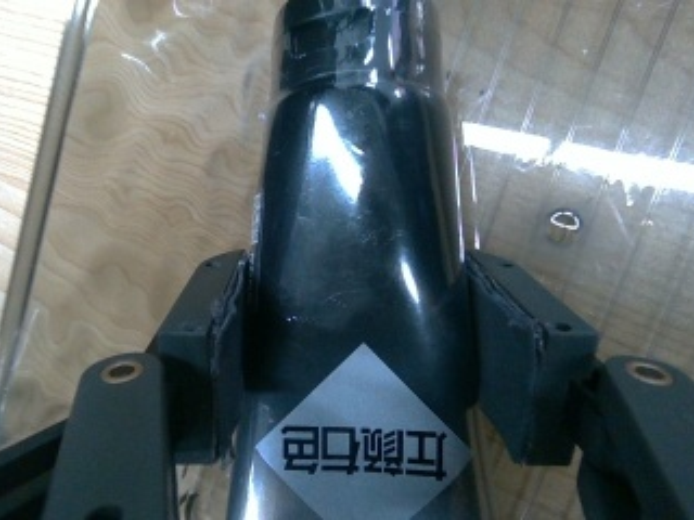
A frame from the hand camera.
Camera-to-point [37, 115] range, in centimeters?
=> About 17.3 centimetres
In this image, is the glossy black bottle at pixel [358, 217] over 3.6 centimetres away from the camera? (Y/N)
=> Y
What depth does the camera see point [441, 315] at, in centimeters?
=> About 8.3 centimetres
